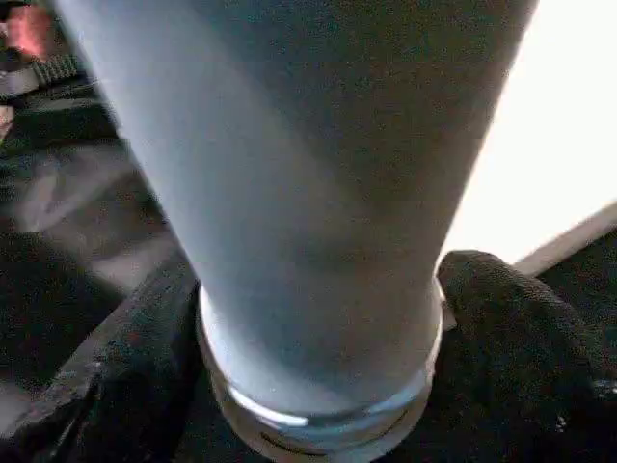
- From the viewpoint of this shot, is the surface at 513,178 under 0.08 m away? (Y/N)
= N
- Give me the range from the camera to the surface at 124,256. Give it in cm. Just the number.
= 16.8
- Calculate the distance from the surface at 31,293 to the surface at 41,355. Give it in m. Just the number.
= 0.032
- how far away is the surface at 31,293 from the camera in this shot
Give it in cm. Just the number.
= 15.8
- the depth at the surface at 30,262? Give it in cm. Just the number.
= 16.8
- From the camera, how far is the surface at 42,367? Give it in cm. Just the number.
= 13.7
